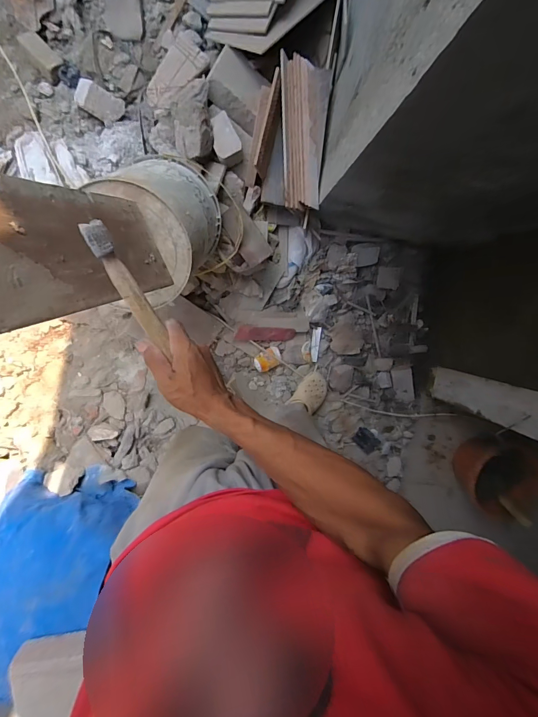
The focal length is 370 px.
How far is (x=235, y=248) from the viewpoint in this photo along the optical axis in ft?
3.697

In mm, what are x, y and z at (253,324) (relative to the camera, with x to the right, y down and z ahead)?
(-55, -123, 1333)

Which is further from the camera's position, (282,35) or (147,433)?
(147,433)

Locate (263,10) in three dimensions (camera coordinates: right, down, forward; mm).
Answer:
(-15, -965, 1016)

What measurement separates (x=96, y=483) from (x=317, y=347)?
941 mm

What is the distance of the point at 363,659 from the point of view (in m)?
0.206

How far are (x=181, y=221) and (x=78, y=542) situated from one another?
2.925 ft

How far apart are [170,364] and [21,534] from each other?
96.6 centimetres

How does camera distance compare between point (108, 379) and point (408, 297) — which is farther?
point (408, 297)

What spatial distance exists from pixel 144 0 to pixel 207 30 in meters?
0.249

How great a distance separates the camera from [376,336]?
1532mm

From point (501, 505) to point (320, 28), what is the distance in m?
1.749

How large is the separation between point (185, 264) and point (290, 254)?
607 mm

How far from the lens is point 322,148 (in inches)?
45.35

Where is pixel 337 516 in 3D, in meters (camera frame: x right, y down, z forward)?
(0.073, 0.167, 0.389)

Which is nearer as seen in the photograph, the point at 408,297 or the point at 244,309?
the point at 244,309

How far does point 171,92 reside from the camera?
3.430 feet

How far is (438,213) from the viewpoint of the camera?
4.133 ft

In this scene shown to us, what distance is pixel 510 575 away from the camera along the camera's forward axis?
0.883 feet

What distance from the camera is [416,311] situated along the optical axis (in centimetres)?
153.6

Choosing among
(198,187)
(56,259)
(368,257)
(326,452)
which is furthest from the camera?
(368,257)

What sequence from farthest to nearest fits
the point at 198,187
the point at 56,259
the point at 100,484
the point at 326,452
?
the point at 100,484, the point at 198,187, the point at 56,259, the point at 326,452

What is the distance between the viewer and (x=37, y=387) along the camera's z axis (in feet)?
4.491
